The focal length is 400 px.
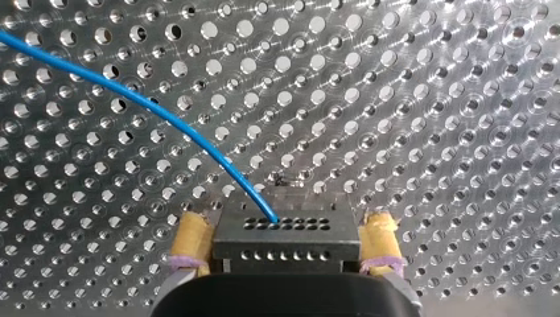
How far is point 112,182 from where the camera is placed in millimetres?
263

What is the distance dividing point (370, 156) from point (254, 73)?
9.0 cm

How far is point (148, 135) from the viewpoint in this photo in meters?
0.25

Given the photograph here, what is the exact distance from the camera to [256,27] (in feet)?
0.73

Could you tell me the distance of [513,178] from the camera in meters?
0.26

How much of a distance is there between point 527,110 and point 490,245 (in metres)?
0.10

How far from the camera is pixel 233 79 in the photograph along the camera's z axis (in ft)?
0.78

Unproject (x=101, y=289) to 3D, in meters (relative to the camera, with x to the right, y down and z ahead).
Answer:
(-0.135, 0.090, 0.299)

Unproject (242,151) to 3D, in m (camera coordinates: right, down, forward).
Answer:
(-0.025, -0.012, 0.254)

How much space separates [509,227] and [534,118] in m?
0.08

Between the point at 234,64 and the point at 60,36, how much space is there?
99 millimetres

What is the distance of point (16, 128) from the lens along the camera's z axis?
24.9 cm

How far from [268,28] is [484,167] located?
0.16m

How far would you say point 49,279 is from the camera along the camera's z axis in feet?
0.97

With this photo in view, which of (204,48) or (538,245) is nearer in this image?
(204,48)

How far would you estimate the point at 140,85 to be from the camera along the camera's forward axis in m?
0.24

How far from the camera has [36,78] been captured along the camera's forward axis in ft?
0.77

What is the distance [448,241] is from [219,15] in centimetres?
21.0

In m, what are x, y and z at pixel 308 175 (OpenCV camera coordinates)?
(0.018, 0.003, 0.260)
